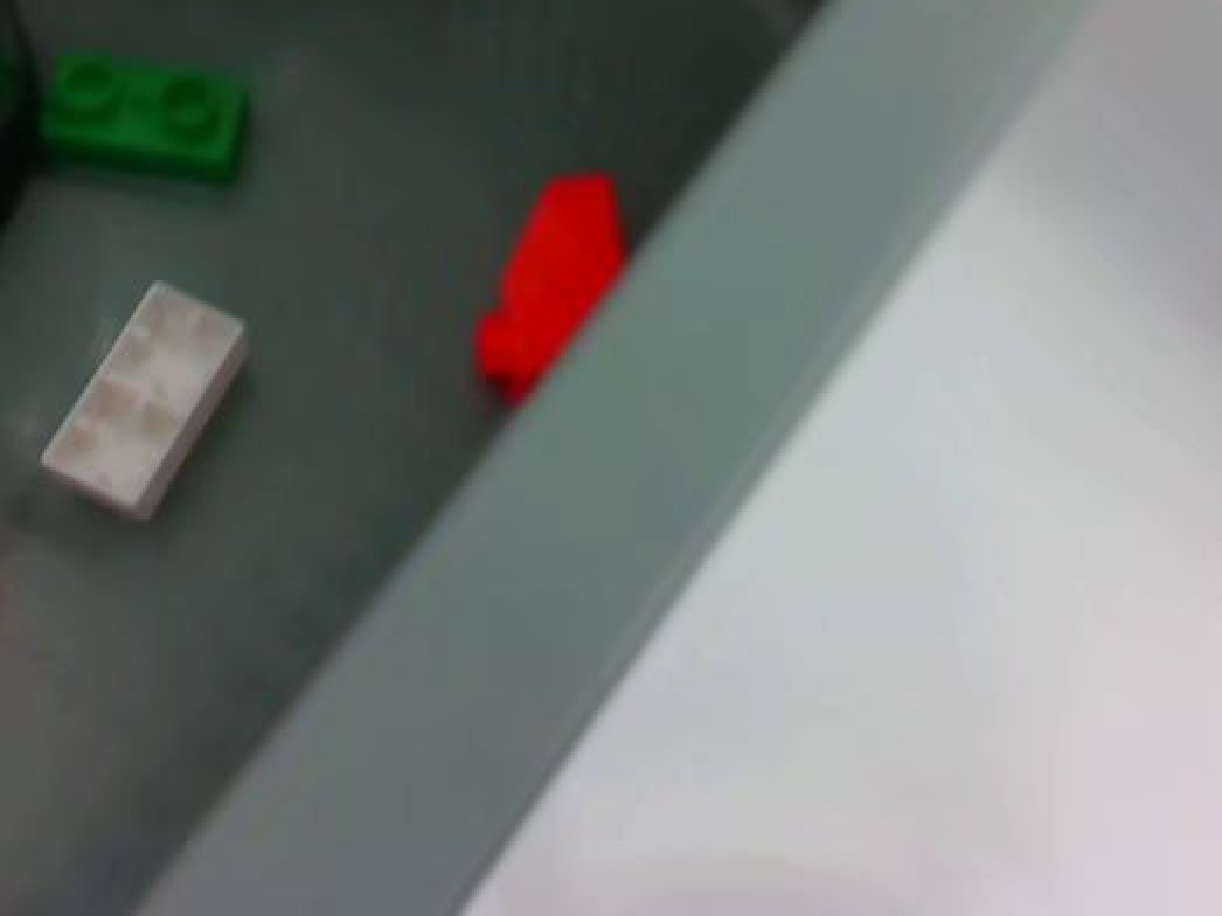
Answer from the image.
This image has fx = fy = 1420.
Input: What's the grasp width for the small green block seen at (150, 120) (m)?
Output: 0.017 m
